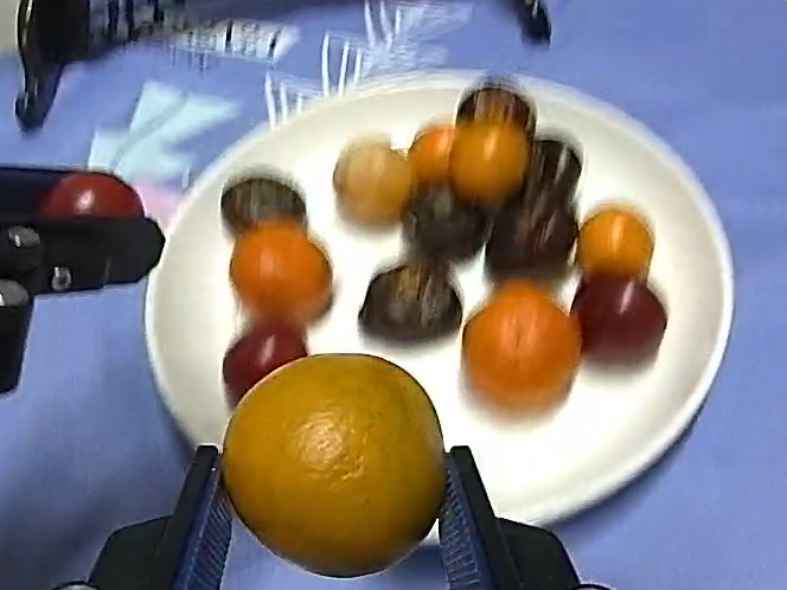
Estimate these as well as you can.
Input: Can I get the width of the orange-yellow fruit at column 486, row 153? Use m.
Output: Approximately 0.035 meters.
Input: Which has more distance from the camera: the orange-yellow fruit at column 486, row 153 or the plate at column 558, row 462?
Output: The orange-yellow fruit.
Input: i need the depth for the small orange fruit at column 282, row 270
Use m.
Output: Approximately 0.308 meters.
